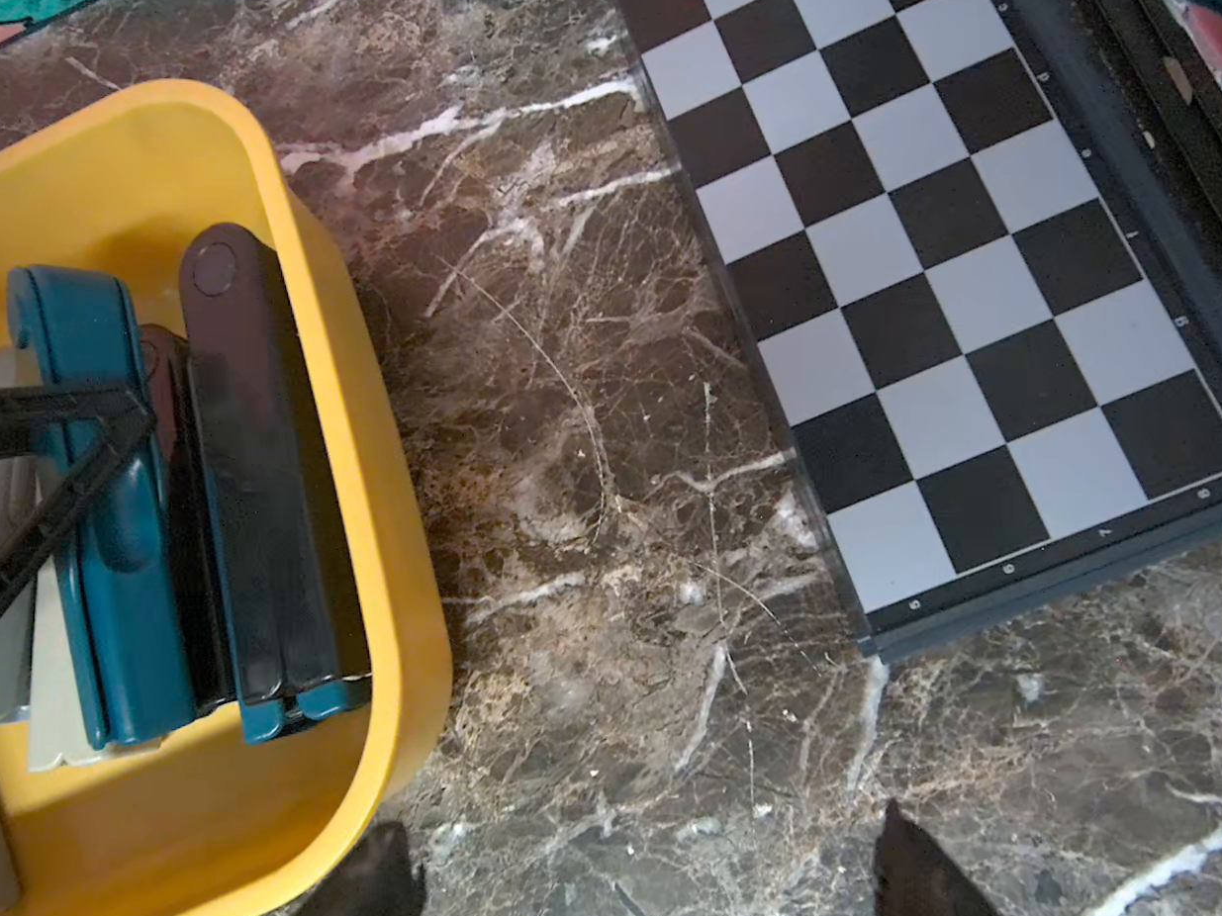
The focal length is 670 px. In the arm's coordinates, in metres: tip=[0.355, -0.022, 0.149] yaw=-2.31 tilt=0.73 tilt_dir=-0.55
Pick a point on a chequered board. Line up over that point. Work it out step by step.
Chequered board: pixel (999, 400)
Going straight down, the gripper lands at: (709, 736)
Offset right in the image: about 0.091 m
Offset up in the image: about 0.093 m
Image right, in the arm's axes = (cos(yaw), sin(yaw)) = (cos(-2.31), sin(-2.31)) = (-0.674, -0.739)
Image up, in the arm's axes = (-sin(yaw), cos(yaw)) = (0.739, -0.674)
Move = offset right * image right + offset up * image up = 0.091 * (-0.674, -0.739) + 0.093 * (0.739, -0.674) = (0.007, -0.130) m
Goal = tip + move = (0.355, -0.022) + (0.007, -0.130) = (0.362, -0.152) m
Length of the move = sqrt(0.007^2 + (-0.130)^2) = 0.130 m
Lined up already (within 0.02 m)? 0.130 >= 0.02, so no
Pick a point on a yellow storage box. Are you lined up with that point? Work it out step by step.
Yellow storage box: pixel (175, 841)
Going straight down, the gripper lands at: (709, 736)
Offset right in the image: about -0.199 m
Offset up in the image: about -0.039 m
Image right, in the arm's axes = (cos(yaw), sin(yaw)) = (cos(-2.31), sin(-2.31)) = (-0.674, -0.739)
Image up, in the arm's axes = (-sin(yaw), cos(yaw)) = (0.739, -0.674)
Move = offset right * image right + offset up * image up = -0.199 * (-0.674, -0.739) + (-0.039) * (0.739, -0.674) = (0.105, 0.173) m
Goal = tip + move = (0.355, -0.022) + (0.105, 0.173) = (0.460, 0.151) m
Length of the move = sqrt(0.105^2 + 0.173^2) = 0.202 m
Lined up (within 0.02 m)? 0.202 >= 0.02, so no
